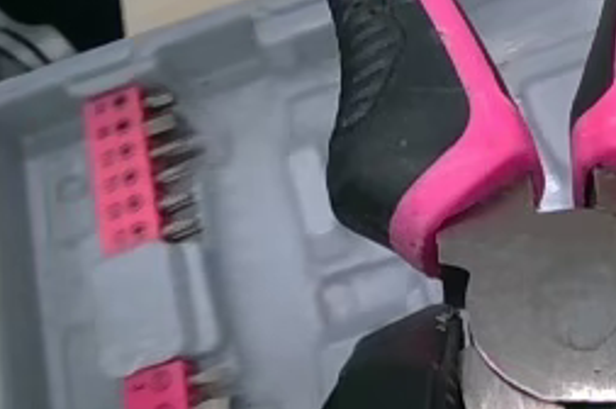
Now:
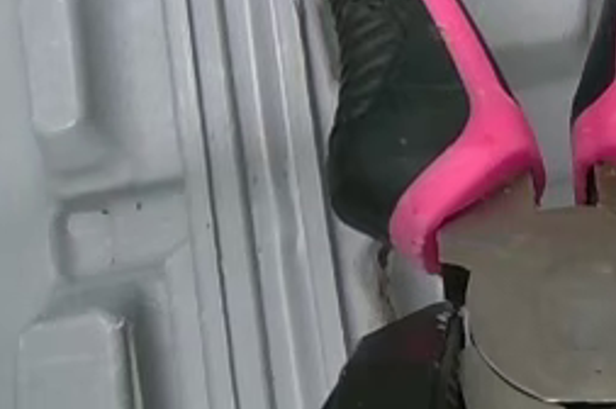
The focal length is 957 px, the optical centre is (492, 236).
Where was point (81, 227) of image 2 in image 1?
[333, 295]
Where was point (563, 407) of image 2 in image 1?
moved
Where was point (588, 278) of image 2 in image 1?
moved
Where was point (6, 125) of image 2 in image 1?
[283, 236]
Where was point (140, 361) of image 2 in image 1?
hidden
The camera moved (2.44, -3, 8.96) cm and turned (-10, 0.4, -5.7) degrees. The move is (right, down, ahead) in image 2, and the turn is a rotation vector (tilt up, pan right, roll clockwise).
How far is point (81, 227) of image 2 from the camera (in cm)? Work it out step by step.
In image 1: (333, 295)
Lens distortion: small
Without the rotation = (333, 295) rotated by (10, -0.4, 5.7) degrees = (328, 111)
Disparity in x = 328 - 81 = 247 px
Pixels from centre = 328 - 492 = -164 px
Depth = (focal length * move right - pixels from centre * move ahead) / disparity = (957 * 2.44 - (-164) * 8.96) / 247 = (2335.08 - (-1469.44)) / 247 = 3804.52 / 247 = 15.4 cm
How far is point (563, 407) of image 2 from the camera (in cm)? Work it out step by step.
In image 1: it moved, so can't triangulate
Depth ≈ 8.2 cm
